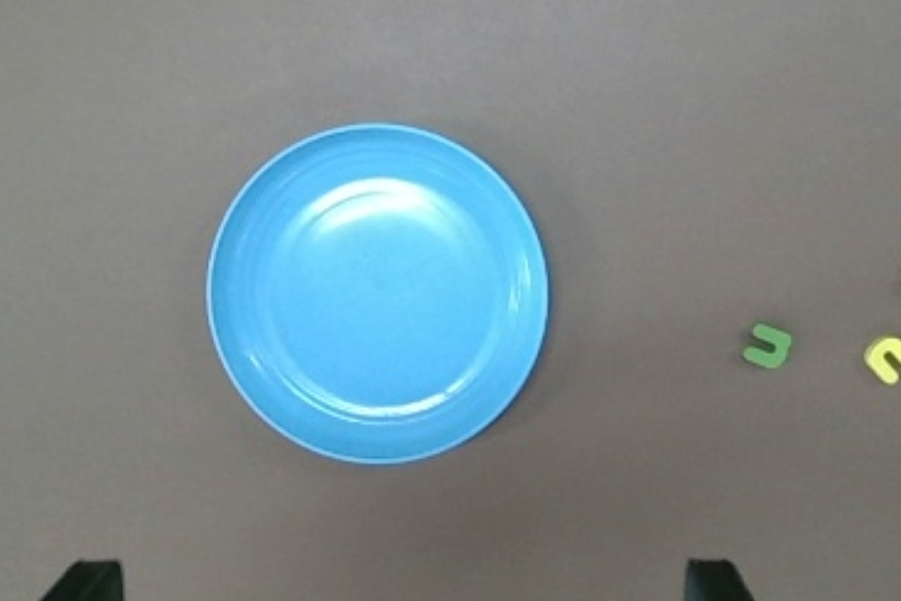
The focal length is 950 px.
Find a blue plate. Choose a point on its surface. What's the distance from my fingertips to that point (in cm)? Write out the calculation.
Where the fingertips would meet: pixel (407, 580), depth ≈ 16.4 cm
Blue plate: pixel (374, 266), depth ≈ 56.8 cm
Ahead = object depth - fingertip depth = 56.8 - 16.4 = 40.4 cm
Right of the fingertips ≈ -4.5 cm
Down from the fingertips ≈ -3.6 cm
Total distance = √(ahead² + right² + down²) = √(40.4² + (-4.5)² + (-3.6)²) = 40.8 cm
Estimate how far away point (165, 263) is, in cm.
58.0
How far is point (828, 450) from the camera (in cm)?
56.6
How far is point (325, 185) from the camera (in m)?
0.565
